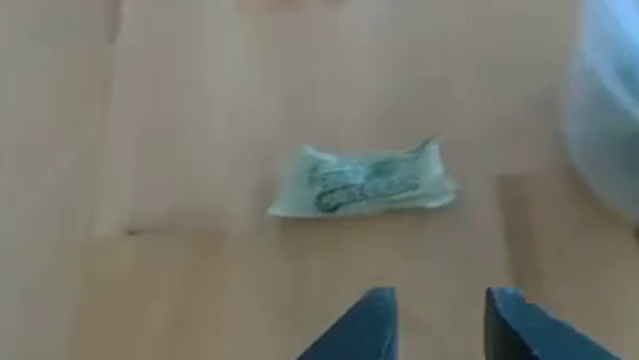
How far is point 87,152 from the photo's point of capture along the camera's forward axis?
0.761 feet

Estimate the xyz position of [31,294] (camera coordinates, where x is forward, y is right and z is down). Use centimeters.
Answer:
(20.9, -8.7, 3.5)

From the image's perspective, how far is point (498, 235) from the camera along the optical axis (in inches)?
8.12

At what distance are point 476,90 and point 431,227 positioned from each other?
5.7 cm

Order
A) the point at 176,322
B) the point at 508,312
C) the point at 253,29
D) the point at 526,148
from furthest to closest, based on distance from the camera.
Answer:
1. the point at 253,29
2. the point at 526,148
3. the point at 176,322
4. the point at 508,312

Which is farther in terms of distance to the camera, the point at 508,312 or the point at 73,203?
the point at 73,203

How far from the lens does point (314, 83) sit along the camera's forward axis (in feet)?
0.788

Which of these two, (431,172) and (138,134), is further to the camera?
(138,134)

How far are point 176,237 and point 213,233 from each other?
0.037 ft

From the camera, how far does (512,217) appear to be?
20.9 centimetres

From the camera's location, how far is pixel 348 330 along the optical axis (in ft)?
0.288

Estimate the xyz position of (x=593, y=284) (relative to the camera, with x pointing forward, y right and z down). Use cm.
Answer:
(19.6, 8.5, 3.2)

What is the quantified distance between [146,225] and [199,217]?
0.017m

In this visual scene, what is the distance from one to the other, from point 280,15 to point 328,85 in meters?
0.038

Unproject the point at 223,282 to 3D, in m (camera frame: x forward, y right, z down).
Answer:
(0.206, -0.029, 0.031)

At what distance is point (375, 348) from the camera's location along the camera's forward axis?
0.081m

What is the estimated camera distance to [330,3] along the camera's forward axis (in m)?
0.258

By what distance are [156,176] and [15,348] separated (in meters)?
0.066

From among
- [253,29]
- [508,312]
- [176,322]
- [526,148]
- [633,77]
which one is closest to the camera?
[508,312]

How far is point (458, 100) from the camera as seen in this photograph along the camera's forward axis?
233 mm

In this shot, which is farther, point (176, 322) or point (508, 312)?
point (176, 322)

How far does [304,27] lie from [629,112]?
0.436 feet

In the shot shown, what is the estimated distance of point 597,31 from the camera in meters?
0.156
